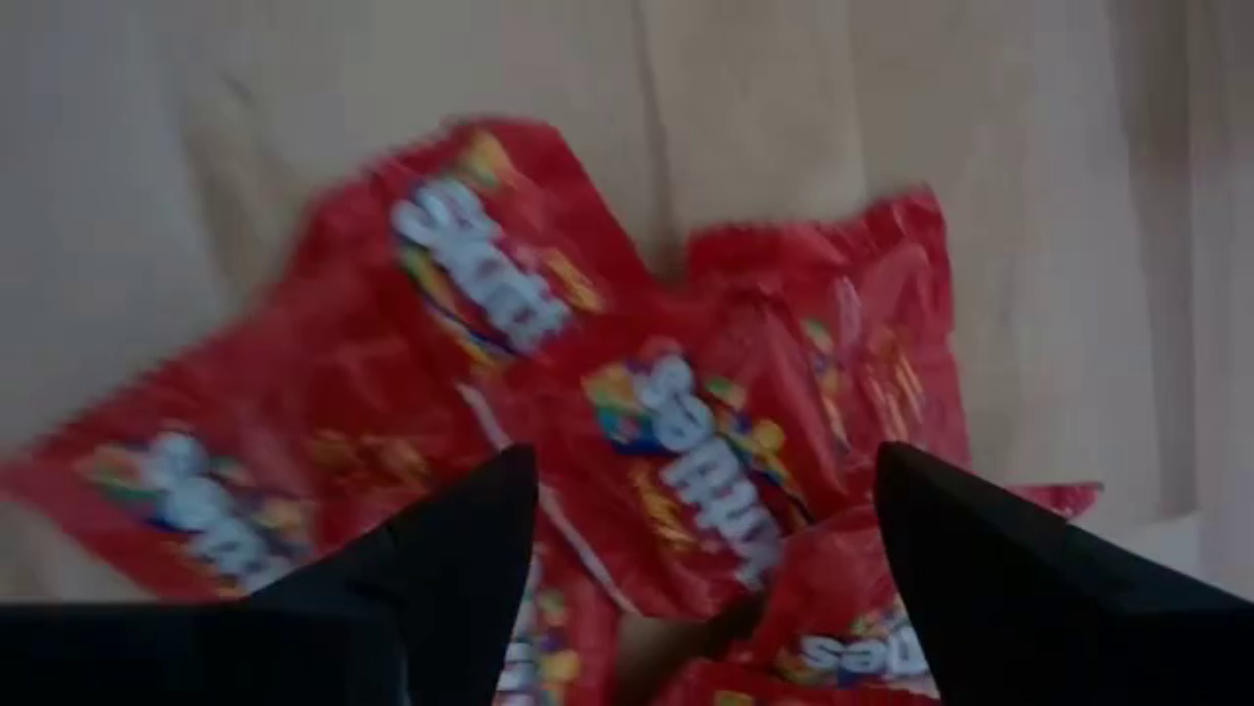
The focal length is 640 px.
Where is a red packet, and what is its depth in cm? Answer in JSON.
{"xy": [294, 430], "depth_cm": 12.1}
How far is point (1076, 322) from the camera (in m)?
0.165
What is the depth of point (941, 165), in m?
0.152
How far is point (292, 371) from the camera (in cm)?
12.1
